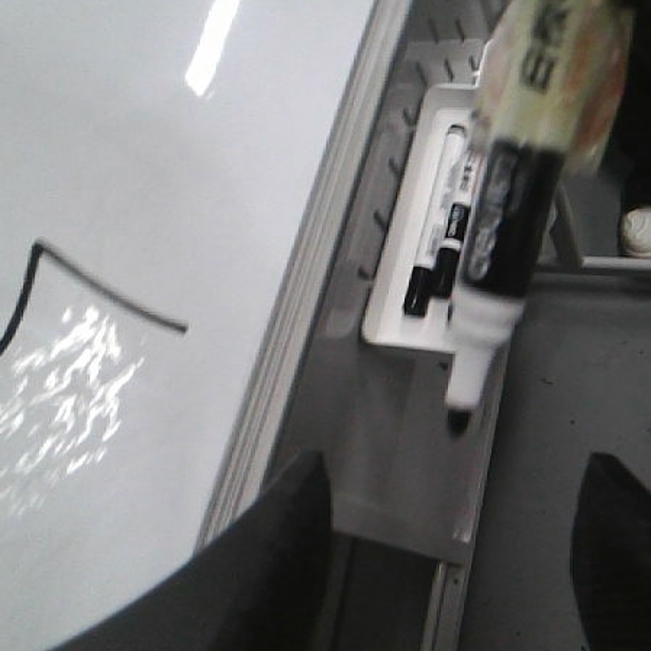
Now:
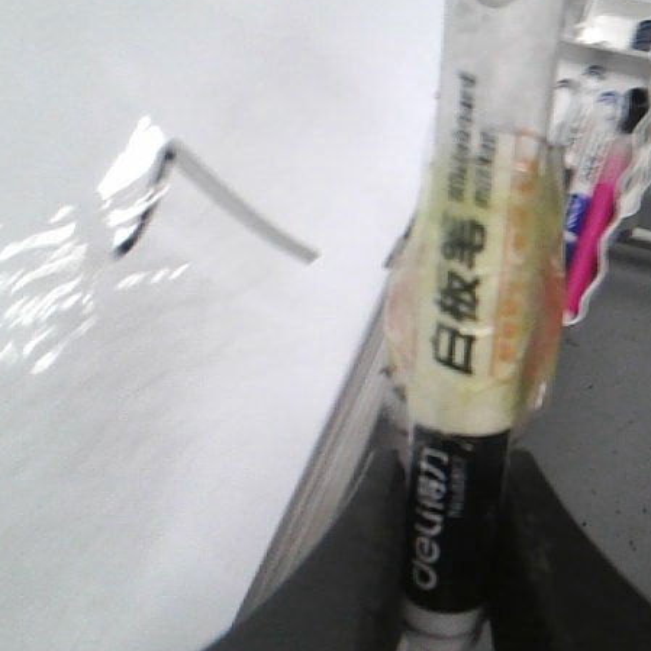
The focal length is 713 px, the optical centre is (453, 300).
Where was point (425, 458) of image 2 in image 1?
moved
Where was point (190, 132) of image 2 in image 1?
[49, 233]
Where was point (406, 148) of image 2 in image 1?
[267, 213]
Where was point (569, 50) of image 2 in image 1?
[446, 102]
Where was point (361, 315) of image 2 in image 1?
[246, 371]
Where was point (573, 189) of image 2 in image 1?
hidden
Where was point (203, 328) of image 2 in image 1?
[86, 408]
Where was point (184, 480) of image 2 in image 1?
[87, 553]
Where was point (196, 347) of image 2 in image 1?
[81, 426]
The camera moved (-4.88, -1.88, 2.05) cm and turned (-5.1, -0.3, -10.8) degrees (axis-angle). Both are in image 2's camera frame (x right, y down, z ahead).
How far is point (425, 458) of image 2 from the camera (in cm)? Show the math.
In image 1: it moved, so can't triangulate
Depth ≈ 9.2 cm
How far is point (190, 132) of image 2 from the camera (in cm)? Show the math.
In image 1: (49, 233)
Lens distortion: small
With the camera's turn undone = (49, 233) rotated by (5.1, 0.3, 10.8) degrees = (73, 93)
Parallax in x = 73 - 190 = -117 px
Pixels from centre = 73 - 453 = -380 px
Depth = (focal length · move right - pixels from centre · move ahead) / parallax = (713 · (-4.88) - (-380) · 2.05) / (-117) = (-3479.44 - (-779)) / (-117) = -2700.44 / (-117) = 23.1 cm
